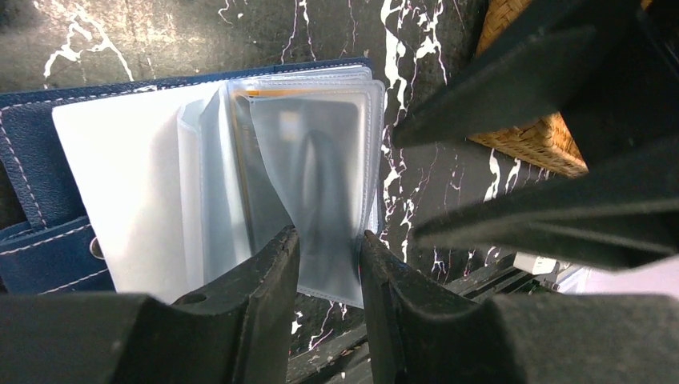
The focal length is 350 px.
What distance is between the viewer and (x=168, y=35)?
128 millimetres

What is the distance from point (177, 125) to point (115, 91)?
23 mm

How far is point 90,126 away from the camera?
116 millimetres

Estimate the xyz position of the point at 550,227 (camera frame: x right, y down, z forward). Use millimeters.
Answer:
(74, 11, 118)

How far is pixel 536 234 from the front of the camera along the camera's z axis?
12.9cm

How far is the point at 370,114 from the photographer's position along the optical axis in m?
0.12

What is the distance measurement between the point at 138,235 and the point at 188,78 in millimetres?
64

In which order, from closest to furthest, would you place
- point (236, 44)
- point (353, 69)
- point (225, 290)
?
point (225, 290)
point (236, 44)
point (353, 69)

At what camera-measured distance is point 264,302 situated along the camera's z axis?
2.96 inches

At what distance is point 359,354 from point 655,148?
22.8cm

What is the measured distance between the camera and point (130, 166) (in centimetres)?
12.7

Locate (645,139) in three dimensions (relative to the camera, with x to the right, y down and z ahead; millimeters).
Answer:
(110, -20, 120)

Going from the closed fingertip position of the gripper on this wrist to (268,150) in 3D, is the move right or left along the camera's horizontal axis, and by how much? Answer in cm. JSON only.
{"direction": "left", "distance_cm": 2.2}

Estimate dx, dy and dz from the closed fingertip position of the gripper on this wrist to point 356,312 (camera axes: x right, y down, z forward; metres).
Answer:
(0.019, 0.063, 0.089)

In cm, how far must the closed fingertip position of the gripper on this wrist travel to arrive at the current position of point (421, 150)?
12.1

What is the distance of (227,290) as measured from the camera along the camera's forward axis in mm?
81

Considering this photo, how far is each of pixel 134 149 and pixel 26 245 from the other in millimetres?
46

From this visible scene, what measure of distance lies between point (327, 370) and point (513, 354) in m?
0.24

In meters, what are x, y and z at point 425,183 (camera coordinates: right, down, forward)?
(0.067, -0.009, 0.252)

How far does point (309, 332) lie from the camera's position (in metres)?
0.21

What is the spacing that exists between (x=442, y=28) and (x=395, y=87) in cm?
5.6

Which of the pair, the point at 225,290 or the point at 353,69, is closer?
the point at 225,290

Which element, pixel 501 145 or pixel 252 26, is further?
pixel 501 145

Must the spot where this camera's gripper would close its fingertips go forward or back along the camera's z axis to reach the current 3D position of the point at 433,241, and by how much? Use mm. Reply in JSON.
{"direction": "back", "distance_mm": 21}

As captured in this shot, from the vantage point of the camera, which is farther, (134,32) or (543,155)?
(543,155)

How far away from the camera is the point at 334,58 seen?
176 millimetres

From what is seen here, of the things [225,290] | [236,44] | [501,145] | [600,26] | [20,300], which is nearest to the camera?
[20,300]
